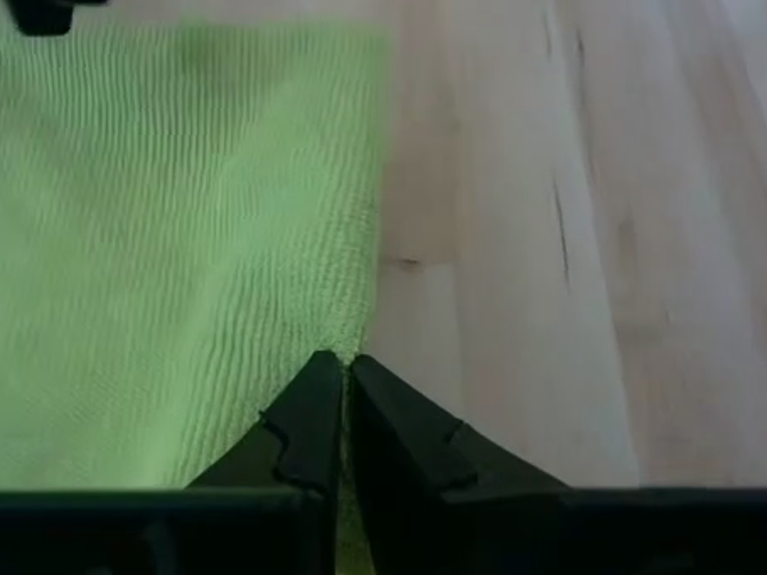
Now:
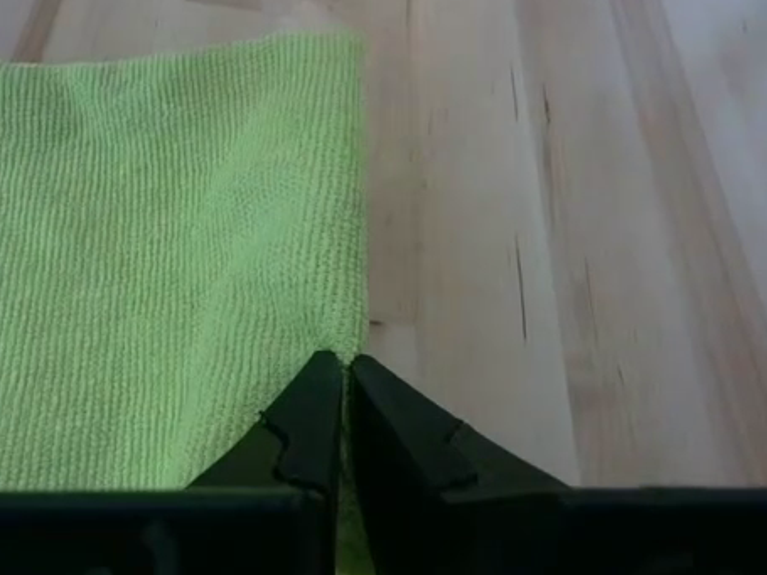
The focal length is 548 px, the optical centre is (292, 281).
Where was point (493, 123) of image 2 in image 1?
[525, 64]
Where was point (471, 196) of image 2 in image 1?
[505, 137]
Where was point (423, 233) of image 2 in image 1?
[457, 174]
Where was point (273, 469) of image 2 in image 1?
on the gripper
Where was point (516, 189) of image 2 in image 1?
[552, 130]
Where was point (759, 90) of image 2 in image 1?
out of view
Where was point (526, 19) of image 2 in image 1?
out of view
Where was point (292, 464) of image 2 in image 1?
on the gripper
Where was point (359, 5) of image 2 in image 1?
out of view
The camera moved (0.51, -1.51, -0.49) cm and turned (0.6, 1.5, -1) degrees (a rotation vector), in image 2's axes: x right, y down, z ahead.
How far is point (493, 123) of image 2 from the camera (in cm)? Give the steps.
Match in image 1: (525, 64)
Lens distortion: small
Without the rotation = (525, 64) rotated by (-0.6, -1.5, 1) degrees = (511, 77)
Shift in y = 77 - 123 = -46 px
Pixels from centre = 77 - 281 = -204 px
Depth = (focal length * move down - pixels from centre * move ahead) / shift = (548 * (-1.51) - (-204) * (-0.49)) / (-46) = (-827.48 - 99.96) / (-46) = -927.44 / (-46) = 20.2 cm
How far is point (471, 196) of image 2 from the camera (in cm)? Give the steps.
Match in image 1: (505, 137)
Lens distortion: small
Without the rotation = (505, 137) rotated by (-0.6, -1.5, 1) degrees = (491, 148)
Shift in y = 148 - 196 = -48 px
Pixels from centre = 148 - 281 = -133 px
Depth = (focal length * move down - pixels from centre * move ahead) / shift = (548 * (-1.51) - (-133) * (-0.49)) / (-48) = (-827.48 - 65.17) / (-48) = -892.65 / (-48) = 18.6 cm
